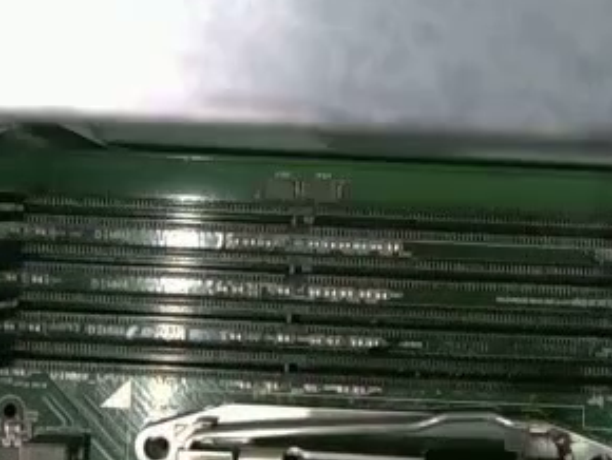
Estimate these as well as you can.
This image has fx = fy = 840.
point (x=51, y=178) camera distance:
7.3 inches.
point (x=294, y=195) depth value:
7.1 inches.
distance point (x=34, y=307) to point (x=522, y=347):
4.0 inches.
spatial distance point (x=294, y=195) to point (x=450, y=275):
1.5 inches.
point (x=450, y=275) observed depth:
6.9 inches.
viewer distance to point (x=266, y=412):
7.1 inches.
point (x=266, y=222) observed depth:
7.1 inches.
